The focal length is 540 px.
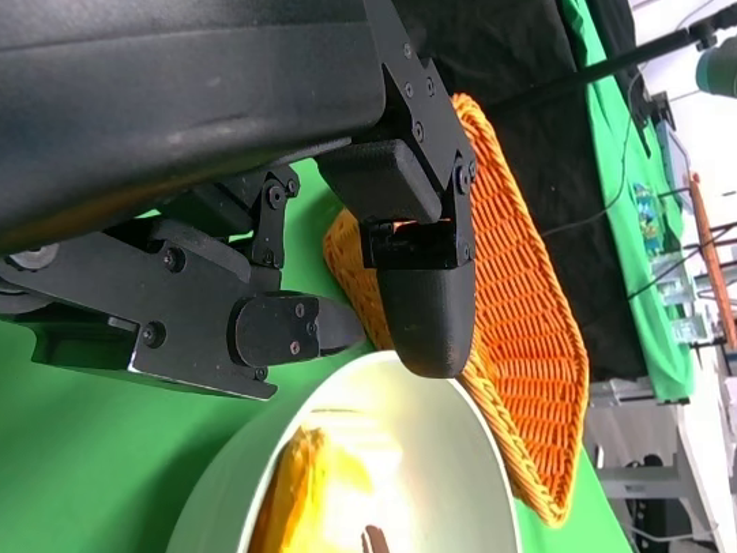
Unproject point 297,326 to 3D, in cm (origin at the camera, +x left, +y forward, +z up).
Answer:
(1.7, 12.8, -1.2)

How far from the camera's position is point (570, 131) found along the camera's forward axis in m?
0.805

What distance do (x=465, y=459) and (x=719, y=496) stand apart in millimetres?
1372

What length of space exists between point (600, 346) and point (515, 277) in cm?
62.2

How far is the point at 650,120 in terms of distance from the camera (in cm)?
134.1

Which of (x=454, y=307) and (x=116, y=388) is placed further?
(x=116, y=388)

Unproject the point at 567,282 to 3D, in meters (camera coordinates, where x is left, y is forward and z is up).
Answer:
(-0.356, 0.939, -0.011)

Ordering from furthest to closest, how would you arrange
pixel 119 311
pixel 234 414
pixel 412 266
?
pixel 234 414
pixel 412 266
pixel 119 311

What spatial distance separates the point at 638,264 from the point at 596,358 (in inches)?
8.55

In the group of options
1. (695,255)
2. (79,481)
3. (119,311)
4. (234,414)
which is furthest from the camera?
(695,255)

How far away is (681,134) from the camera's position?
5.796 feet

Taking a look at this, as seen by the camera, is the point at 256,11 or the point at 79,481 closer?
the point at 256,11

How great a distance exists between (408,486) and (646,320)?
785mm

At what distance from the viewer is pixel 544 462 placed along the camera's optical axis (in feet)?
1.365

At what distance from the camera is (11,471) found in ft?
0.665

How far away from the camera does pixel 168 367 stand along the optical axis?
95 mm

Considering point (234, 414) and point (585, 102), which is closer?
point (234, 414)

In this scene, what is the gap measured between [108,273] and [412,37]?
822 mm

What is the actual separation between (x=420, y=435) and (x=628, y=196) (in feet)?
2.414

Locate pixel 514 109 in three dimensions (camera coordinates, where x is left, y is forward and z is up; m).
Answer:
(-0.222, 0.802, 0.254)

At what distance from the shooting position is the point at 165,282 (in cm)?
9.4

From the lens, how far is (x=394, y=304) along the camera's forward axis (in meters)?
0.137

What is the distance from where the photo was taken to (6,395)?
207mm
